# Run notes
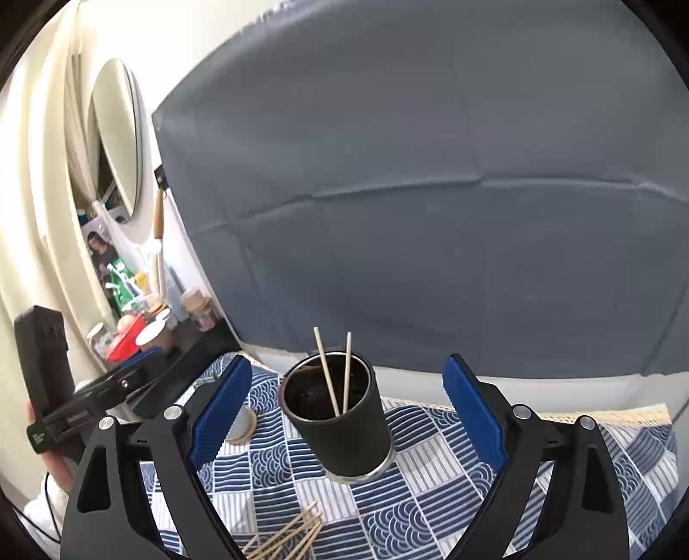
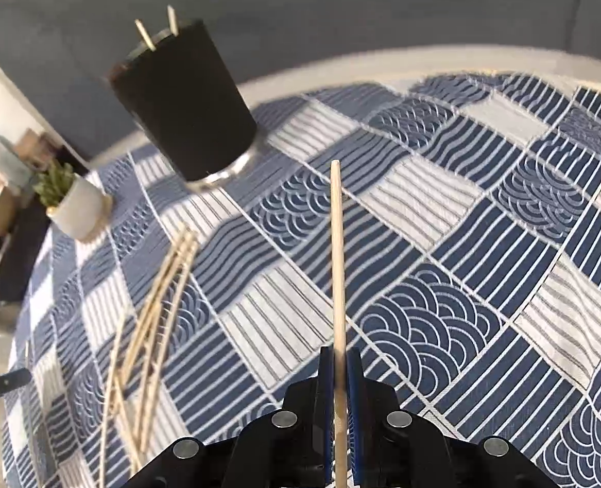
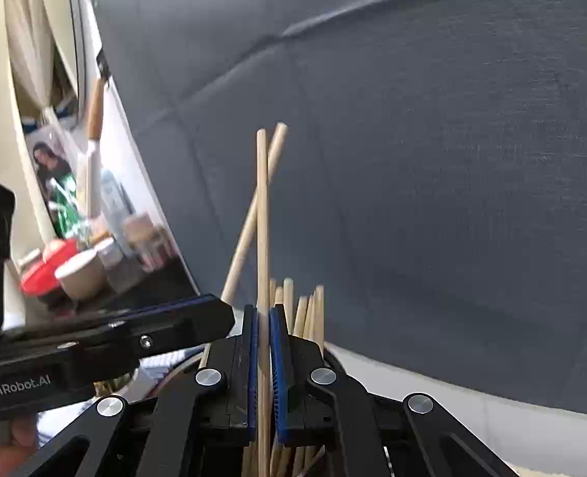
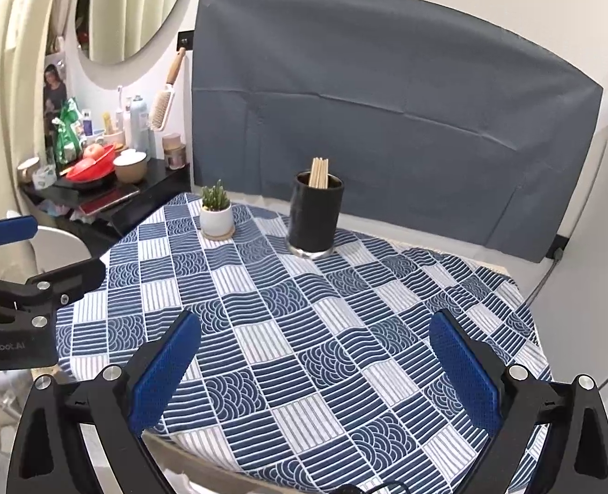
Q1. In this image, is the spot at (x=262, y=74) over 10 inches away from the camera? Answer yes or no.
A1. yes

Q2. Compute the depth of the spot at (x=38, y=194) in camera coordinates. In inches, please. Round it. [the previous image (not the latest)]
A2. 32 inches

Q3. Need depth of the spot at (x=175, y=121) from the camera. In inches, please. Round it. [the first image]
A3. 15 inches

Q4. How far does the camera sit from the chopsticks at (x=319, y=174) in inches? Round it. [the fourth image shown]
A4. 24 inches

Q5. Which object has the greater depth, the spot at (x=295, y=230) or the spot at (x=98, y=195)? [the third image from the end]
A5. the spot at (x=98, y=195)

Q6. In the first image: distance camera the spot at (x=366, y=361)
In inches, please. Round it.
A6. 11 inches

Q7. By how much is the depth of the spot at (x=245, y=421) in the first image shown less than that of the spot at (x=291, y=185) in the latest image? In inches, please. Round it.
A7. 16 inches

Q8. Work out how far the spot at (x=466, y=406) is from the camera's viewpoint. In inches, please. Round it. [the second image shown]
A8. 6 inches

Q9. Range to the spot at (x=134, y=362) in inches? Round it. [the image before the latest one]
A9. 4 inches

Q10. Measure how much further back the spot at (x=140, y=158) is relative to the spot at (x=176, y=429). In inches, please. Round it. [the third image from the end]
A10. 9 inches

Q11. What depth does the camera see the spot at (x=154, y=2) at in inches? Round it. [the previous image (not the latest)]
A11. 10 inches

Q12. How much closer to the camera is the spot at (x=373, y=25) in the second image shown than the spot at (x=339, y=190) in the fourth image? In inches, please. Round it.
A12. 9 inches

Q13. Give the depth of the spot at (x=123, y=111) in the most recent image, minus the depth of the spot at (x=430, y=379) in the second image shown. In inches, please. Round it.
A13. 22 inches

